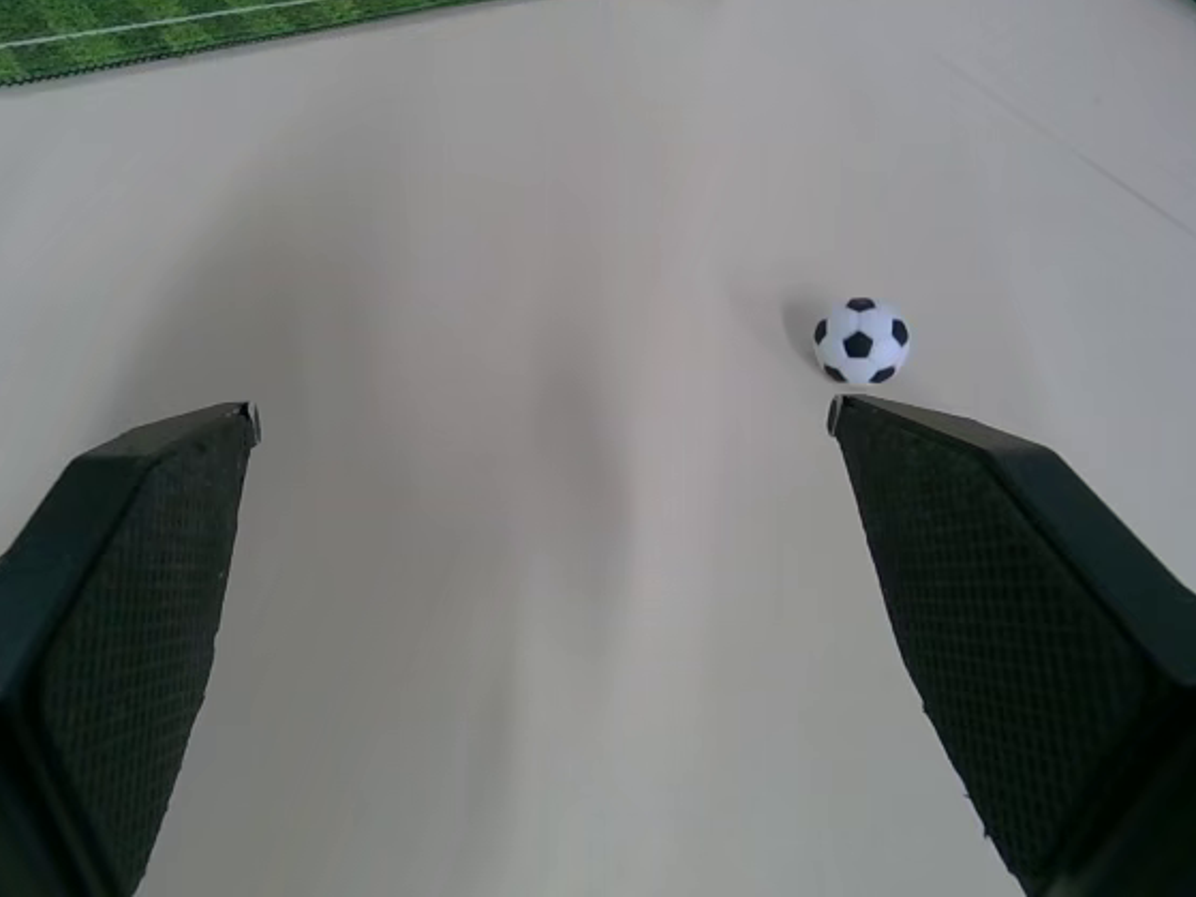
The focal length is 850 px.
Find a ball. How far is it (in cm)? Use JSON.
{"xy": [863, 335], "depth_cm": 21.5}
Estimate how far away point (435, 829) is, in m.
0.134
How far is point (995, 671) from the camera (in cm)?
7.1
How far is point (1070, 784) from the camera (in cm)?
6.3
